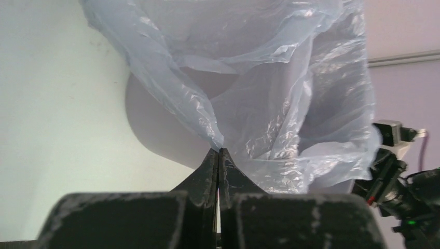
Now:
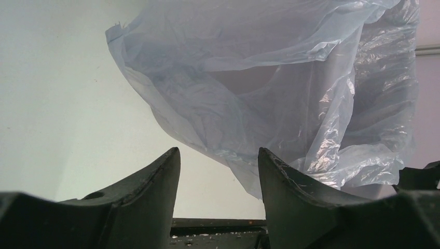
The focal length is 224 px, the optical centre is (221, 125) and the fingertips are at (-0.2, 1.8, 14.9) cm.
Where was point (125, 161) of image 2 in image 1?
[102, 177]
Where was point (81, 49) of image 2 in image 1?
[56, 67]
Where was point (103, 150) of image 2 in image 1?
[79, 167]
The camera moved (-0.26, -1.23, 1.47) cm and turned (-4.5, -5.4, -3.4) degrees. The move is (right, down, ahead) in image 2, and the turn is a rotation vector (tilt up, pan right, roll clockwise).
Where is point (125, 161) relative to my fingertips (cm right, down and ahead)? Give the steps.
Same point in image 1: (102, 177)
Lens distortion: small
Without the rotation = (102, 177) rotated by (4.5, 5.4, 3.4) degrees = (127, 151)
Parallax in y = 151 - 161 = -10 px
Pixels from centre = 151 - 125 = 26 px
Depth = (focal length × move down - pixels from centre × move ahead) / parallax = (224 × (-1.23) - 26 × 1.47) / (-10) = (-275.52 - 38.22) / (-10) = -313.74 / (-10) = 31.4 cm
Right of the camera = (x - centre x) × depth / focal length = (125 - 221) × 31.4 / 224 = -13.5 cm
Down from the camera = (y - centre y) × depth / focal length = (161 - 125) × 31.4 / 224 = 5.0 cm
Offset = (right, down, depth) - fingertips = (-13.5, 5.0, 31.4) - (-0.2, 1.8, 14.9) = (-13.3, 3.2, 16.5) cm
Would the fingertips close on that exact spot? no
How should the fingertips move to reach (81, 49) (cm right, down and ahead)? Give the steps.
Same point in image 1: (56, 67)
Lens distortion: small
Without the rotation = (56, 67) rotated by (4.5, 5.4, 3.4) degrees = (87, 43)
Parallax in x = 87 - 81 = 6 px, too small to triangulate
Depth ≈ 26.3 cm
Right of the camera ≈ -16.7 cm
Down from the camera ≈ -9.1 cm
Offset = (right, down, depth) - fingertips = (-16.7, -9.1, 26.3) - (-0.2, 1.8, 14.9) = (-16.5, -10.9, 11.4) cm
Would the fingertips close on that exact spot? no
